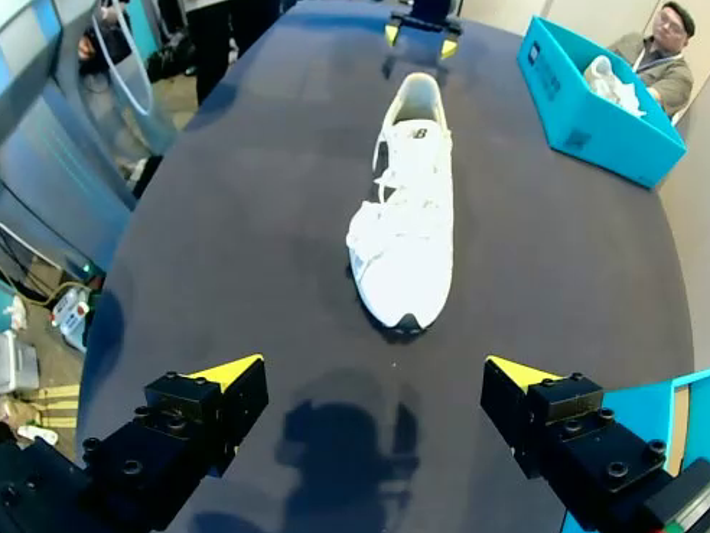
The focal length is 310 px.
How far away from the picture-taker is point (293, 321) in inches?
12.31

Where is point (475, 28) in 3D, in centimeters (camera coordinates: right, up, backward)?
(33.9, 69.1, -62.9)

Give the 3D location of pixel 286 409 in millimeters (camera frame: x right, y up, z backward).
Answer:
(-70, -144, -277)

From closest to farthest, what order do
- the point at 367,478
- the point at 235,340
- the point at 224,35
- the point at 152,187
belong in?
the point at 367,478 → the point at 235,340 → the point at 152,187 → the point at 224,35

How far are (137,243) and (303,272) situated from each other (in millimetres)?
250

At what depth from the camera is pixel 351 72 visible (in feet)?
1.607

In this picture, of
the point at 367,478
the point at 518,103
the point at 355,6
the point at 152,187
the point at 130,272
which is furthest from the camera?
the point at 355,6

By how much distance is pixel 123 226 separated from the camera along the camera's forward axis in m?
0.599

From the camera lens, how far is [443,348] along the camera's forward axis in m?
0.302

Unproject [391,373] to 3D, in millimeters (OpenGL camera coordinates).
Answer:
(36, -108, -293)

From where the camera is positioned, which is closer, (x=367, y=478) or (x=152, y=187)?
(x=367, y=478)

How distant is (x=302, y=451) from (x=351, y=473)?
5.3cm

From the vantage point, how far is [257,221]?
35.9 centimetres

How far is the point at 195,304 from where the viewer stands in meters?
0.316

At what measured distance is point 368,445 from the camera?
10.37 inches

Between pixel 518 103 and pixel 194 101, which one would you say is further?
pixel 194 101

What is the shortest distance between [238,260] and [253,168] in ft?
0.460

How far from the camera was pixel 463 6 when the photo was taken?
1284mm

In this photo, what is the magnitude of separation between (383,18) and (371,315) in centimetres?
78.6

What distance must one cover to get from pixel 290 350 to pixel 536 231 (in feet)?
1.124

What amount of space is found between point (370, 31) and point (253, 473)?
2.815 ft

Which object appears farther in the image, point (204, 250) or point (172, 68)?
point (172, 68)

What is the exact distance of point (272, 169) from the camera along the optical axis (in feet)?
1.284
